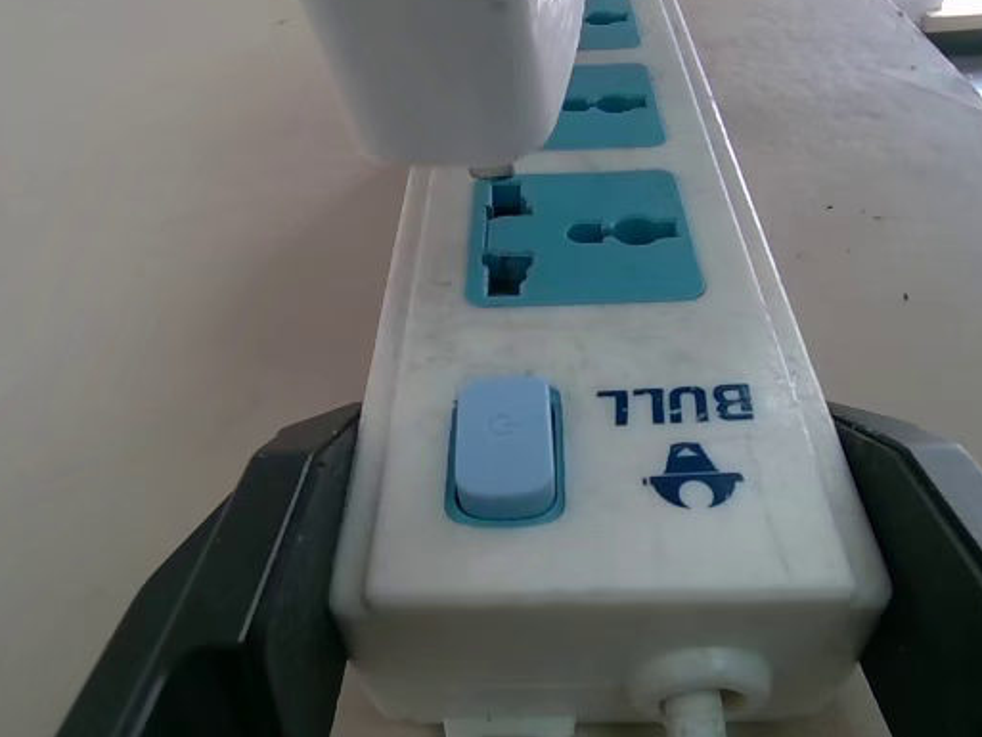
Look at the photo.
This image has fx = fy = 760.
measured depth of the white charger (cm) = 7.0
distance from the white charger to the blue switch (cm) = 4.3
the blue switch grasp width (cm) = 1.1
